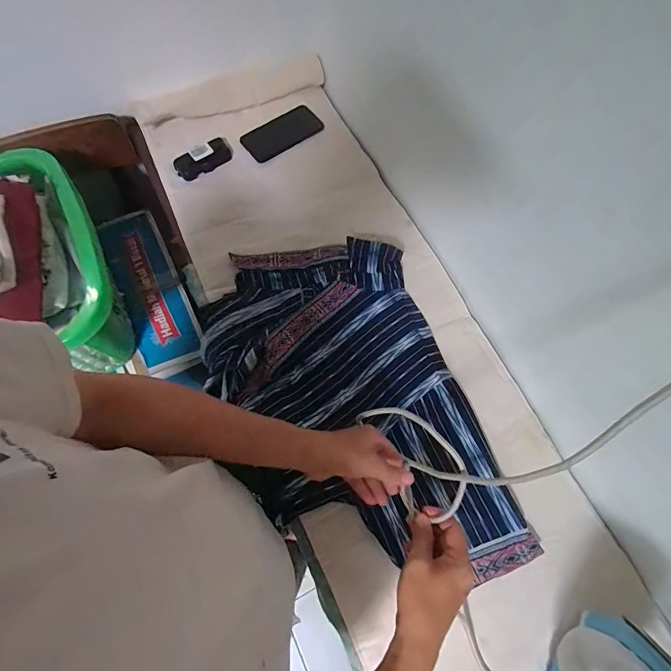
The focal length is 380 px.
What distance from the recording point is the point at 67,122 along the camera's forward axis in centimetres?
71.3

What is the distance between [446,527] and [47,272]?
0.67m

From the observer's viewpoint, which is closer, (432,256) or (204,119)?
(432,256)

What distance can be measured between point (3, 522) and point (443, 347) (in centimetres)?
56.4

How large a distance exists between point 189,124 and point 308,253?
383 mm

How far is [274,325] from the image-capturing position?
607 millimetres

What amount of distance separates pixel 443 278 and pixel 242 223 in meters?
0.37

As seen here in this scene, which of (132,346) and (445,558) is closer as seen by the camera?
(445,558)

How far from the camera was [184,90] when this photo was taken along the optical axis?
28.58 inches

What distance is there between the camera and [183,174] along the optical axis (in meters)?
0.72

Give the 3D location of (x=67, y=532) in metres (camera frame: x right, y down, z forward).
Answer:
(-0.144, 0.106, 0.204)

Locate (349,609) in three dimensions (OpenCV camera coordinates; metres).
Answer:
(0.018, 0.359, 0.500)

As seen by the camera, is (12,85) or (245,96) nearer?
(12,85)

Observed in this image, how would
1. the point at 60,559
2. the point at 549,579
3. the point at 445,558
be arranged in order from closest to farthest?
the point at 60,559 → the point at 445,558 → the point at 549,579

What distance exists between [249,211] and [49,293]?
343 millimetres

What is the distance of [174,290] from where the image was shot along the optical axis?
2.635 feet

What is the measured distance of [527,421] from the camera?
23.87 inches

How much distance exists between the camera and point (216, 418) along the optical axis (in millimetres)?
415

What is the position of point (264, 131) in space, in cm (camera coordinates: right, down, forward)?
(-14.1, -40.5, 75.5)

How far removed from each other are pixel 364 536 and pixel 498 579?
0.628 ft

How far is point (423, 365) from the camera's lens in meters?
0.62

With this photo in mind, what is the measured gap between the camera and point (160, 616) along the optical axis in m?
0.22

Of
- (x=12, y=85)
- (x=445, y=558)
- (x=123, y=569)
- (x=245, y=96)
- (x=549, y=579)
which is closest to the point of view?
(x=123, y=569)
